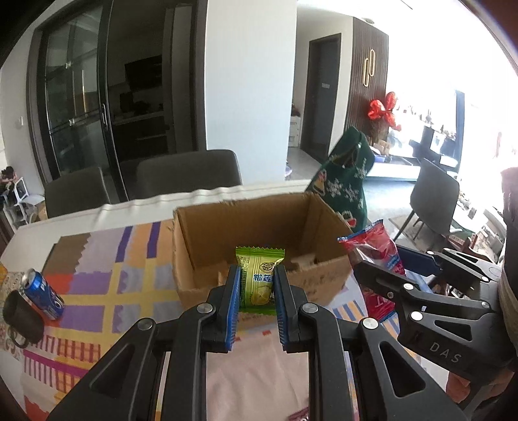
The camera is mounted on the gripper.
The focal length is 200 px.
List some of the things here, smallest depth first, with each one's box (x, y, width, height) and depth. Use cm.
1. brown cardboard box: [173, 193, 179, 136]; 32.5 cm
2. green Christmas gift bag: [306, 126, 68, 107]; 37.6 cm
3. gray chair: [137, 150, 105, 49]; 63.1 cm
4. red ribbon bow: [367, 92, 34, 39]; 191.5 cm
5. brown cardboard box: [373, 140, 17, 15]; 214.8 cm

